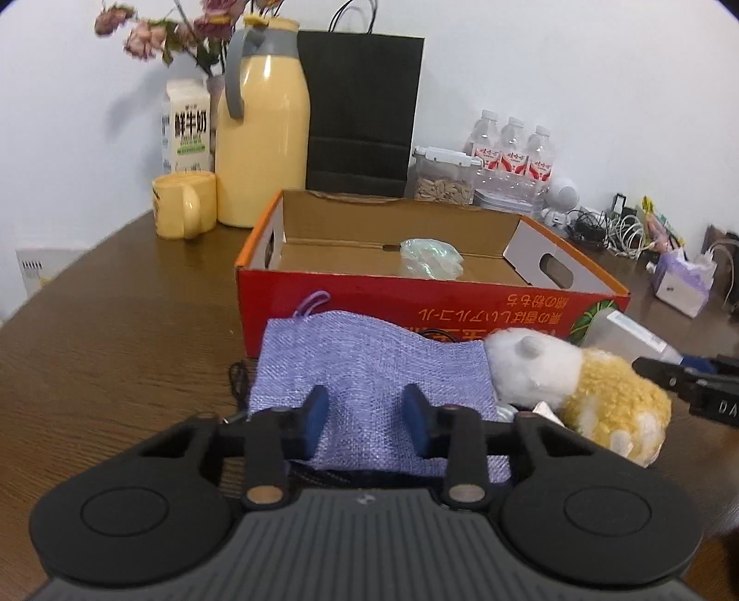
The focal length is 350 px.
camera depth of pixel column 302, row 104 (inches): 17
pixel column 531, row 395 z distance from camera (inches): 7
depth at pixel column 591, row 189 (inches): 27
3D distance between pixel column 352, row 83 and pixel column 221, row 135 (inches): 9
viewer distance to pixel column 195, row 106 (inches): 18
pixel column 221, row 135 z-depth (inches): 16
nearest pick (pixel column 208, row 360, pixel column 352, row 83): pixel column 208, row 360
